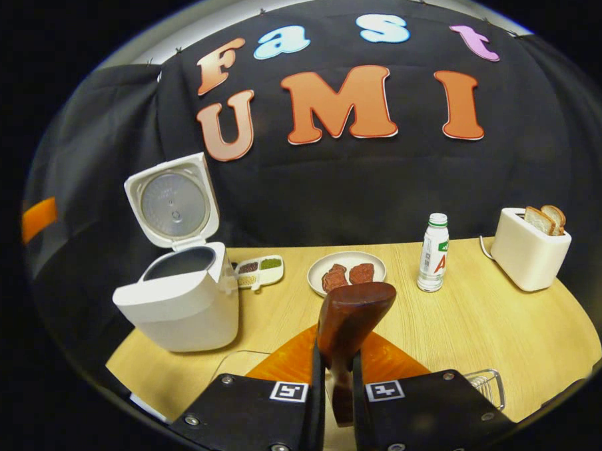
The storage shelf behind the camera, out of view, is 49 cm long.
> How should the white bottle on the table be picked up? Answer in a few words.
Grip its sides, keeping it upright.
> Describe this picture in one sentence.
A gripper holds a dark reddish-brown wooden object over a light wooden table with an open white rice cooker, a plate of meat, a white bottle and a toaster with bread, in front of a black curtain with colorful letters.
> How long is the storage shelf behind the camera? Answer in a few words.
49 cm
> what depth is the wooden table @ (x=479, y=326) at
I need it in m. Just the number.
0.247
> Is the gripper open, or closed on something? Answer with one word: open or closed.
Closed
